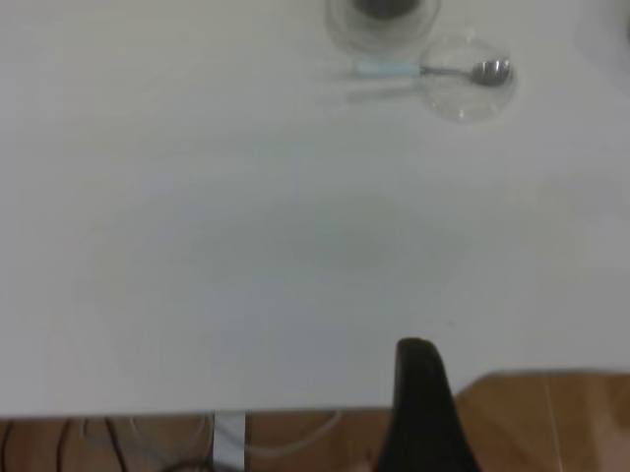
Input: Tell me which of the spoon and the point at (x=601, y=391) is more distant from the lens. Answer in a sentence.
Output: It would be the point at (x=601, y=391).
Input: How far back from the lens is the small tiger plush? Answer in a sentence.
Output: The camera can't see the small tiger plush from here.
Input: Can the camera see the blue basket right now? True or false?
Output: false
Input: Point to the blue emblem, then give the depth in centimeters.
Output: I don't see the blue emblem anywhere in the frame.
